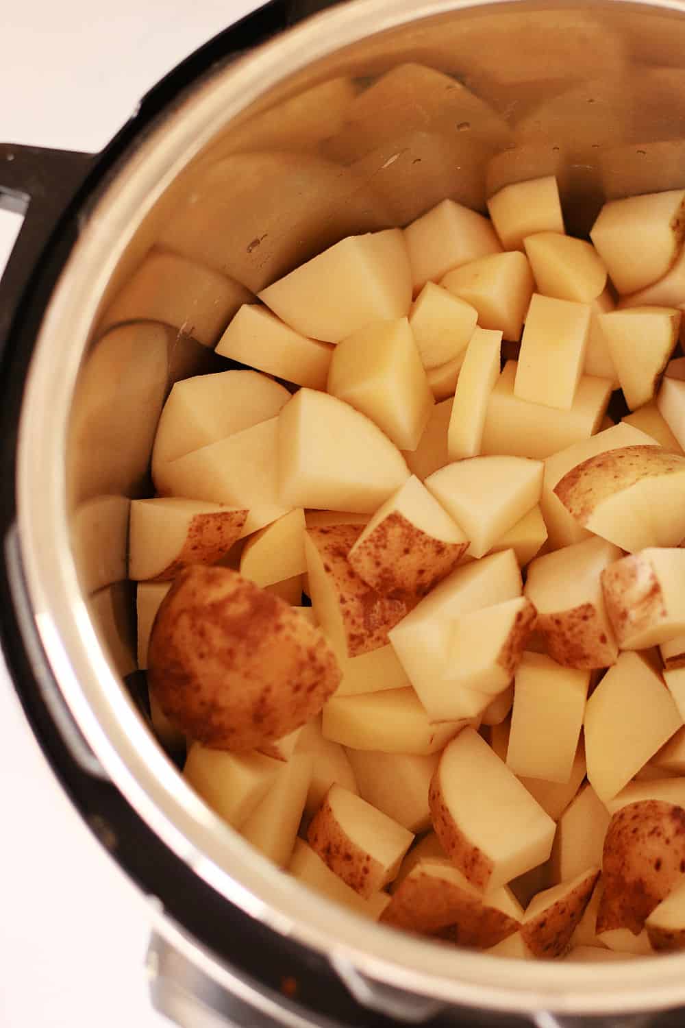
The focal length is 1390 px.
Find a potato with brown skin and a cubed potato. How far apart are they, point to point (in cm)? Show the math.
Potato with brown skin: pixel (236, 661), depth ≈ 35.6 cm
Cubed potato: pixel (487, 814), depth ≈ 38.6 cm
Offset across the image ≈ 8.1 cm
Depth offset = 38.6 − 35.6 = 3.0 cm
Total distance = √(offset across the image² + depth offset²) = √(8.1² + 3.0²) = 8.6 cm
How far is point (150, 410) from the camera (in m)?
0.409
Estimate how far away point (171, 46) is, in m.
0.449
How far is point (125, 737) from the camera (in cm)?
32.7
